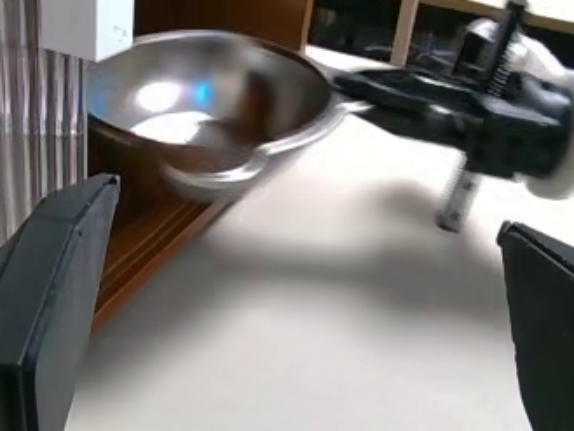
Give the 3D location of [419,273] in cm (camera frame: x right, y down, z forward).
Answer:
(7.1, 3.1, 37.4)

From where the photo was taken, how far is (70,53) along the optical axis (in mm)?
195

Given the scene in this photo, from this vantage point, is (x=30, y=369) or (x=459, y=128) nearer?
(x=30, y=369)

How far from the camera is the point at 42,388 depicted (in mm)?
72

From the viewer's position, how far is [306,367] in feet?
1.008

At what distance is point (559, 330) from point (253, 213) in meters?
0.316

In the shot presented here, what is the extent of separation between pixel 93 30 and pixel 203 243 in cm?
19.3

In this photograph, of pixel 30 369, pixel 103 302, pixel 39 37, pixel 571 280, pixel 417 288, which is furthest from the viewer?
pixel 417 288

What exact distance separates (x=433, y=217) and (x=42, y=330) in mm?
372

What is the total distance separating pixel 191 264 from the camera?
0.355 metres

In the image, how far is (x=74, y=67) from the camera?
0.709ft

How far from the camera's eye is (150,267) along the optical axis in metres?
0.323

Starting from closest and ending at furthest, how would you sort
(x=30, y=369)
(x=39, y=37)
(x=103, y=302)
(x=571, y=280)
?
1. (x=30, y=369)
2. (x=571, y=280)
3. (x=39, y=37)
4. (x=103, y=302)

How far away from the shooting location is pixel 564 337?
0.300 ft

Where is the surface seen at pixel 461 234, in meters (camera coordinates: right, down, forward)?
(0.102, 0.011, 0.410)

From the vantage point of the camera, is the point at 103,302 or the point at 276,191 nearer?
the point at 103,302

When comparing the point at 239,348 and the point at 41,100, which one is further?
the point at 239,348

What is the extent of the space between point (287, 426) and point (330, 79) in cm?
17.1

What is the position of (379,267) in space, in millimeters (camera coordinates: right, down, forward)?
(49, 28, 374)

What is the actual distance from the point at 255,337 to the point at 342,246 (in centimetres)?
9.1

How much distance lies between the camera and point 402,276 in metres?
0.371

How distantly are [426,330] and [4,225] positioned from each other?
8.14 inches

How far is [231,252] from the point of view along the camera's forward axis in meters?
0.369
